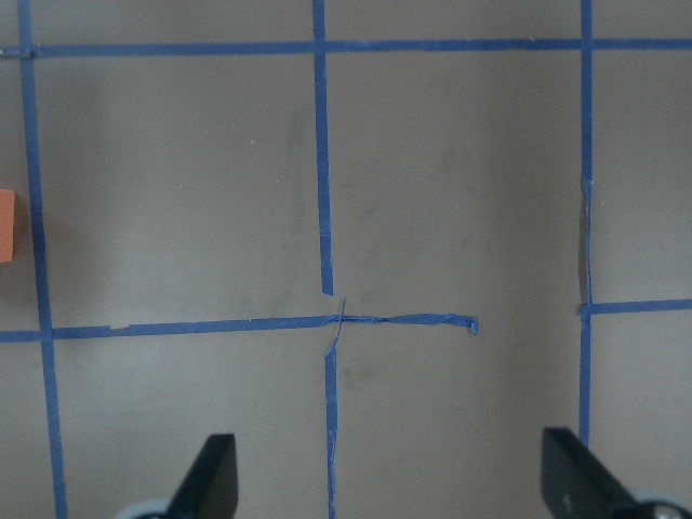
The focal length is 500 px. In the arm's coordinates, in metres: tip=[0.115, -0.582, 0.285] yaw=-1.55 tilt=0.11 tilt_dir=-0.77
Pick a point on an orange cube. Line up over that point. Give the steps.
Orange cube: at (5, 195)
Going straight down, the gripper lands at: (339, 317)
Error right in the picture: about -0.274 m
Error up in the picture: about 0.112 m
Picture right, in the arm's axes = (cos(yaw), sin(yaw)) = (cos(-1.55), sin(-1.55)) = (0.021, -1.000)
Picture up, in the arm's axes = (-sin(yaw), cos(yaw)) = (1.000, 0.021)
Move = error right * picture right + error up * picture up = -0.274 * (0.021, -1.000) + 0.112 * (1.000, 0.021) = (0.106, 0.276) m
Target = tip + move = (0.115, -0.582) + (0.106, 0.276) = (0.221, -0.306) m
Distance to move = sqrt(0.106^2 + 0.276^2) = 0.296 m
Already lined up (within 0.02 m)? 0.296 >= 0.02, so no
